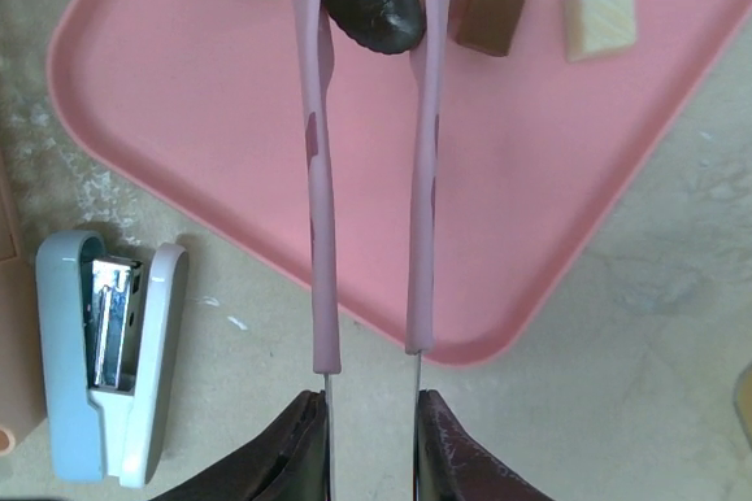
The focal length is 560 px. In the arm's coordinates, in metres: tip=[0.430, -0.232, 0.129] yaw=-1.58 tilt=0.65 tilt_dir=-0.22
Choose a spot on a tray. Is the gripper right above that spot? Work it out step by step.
Tray: pixel (208, 108)
Spot straight below the gripper: (349, 322)
Gap right in the picture ≈ -0.055 m
Gap up in the picture ≈ 0.087 m
Picture right, in the arm's axes = (cos(yaw), sin(yaw)) = (cos(-1.58), sin(-1.58)) = (-0.009, -1.000)
Picture up, in the arm's axes = (-sin(yaw), cos(yaw)) = (1.000, -0.009)
Move = gap right · picture right + gap up · picture up = -0.055 · (-0.009, -1.000) + 0.087 · (1.000, -0.009) = (0.087, 0.054) m
Goal = tip + move = (0.430, -0.232) + (0.087, 0.054) = (0.517, -0.178) m
Length of the move = √(0.087² + 0.054²) = 0.102 m
Lined up (within 0.02 m)? 0.102 ≥ 0.02, so no
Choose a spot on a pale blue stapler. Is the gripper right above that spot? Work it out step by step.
Pale blue stapler: pixel (111, 354)
Spot straight below the gripper: (349, 322)
Gap right in the picture ≈ -0.095 m
Gap up in the picture ≈ -0.009 m
Picture right, in the arm's axes = (cos(yaw), sin(yaw)) = (cos(-1.58), sin(-1.58)) = (-0.009, -1.000)
Picture up, in the arm's axes = (-sin(yaw), cos(yaw)) = (1.000, -0.009)
Move = gap right · picture right + gap up · picture up = -0.095 · (-0.009, -1.000) + (-0.009) · (1.000, -0.009) = (-0.008, 0.095) m
Goal = tip + move = (0.430, -0.232) + (-0.008, 0.095) = (0.422, -0.137) m
Length of the move = √((-0.008)² + 0.095²) = 0.095 m
Lined up (within 0.02 m)? 0.095 ≥ 0.02, so no
